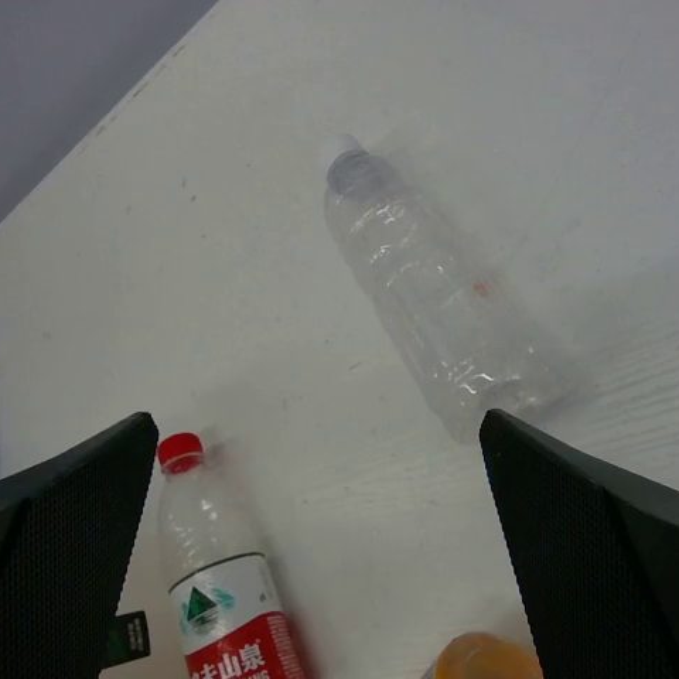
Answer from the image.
Please report the left/right offset of the red-capped bottle located at (x=221, y=580) from the gripper. Round it.
Answer: 2 inches left.
Tool tip moves 0.3 inches along its heading. Still short of the red-capped bottle located at (x=221, y=580) afterwards? Yes or no?
Answer: Yes.
